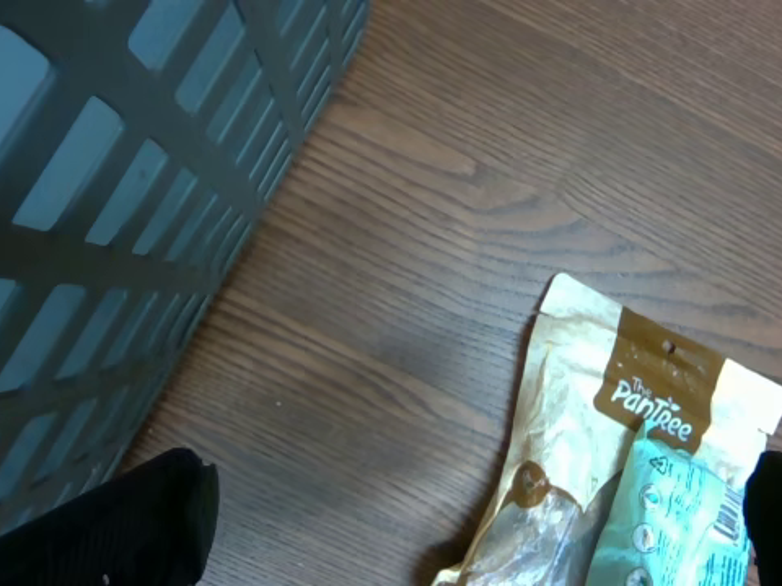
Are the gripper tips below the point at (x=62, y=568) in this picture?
No

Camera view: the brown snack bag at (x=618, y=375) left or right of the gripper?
Right

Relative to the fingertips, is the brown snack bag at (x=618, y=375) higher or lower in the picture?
Higher

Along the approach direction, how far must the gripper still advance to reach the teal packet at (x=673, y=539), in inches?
About 4.0 in

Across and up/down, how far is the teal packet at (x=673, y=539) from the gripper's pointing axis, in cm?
Right 10.0 cm, then down 14.2 cm

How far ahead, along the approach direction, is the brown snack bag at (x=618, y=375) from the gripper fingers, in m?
About 0.163 m

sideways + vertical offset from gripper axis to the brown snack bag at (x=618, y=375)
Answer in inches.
Right 3.2 in, then down 3.5 in

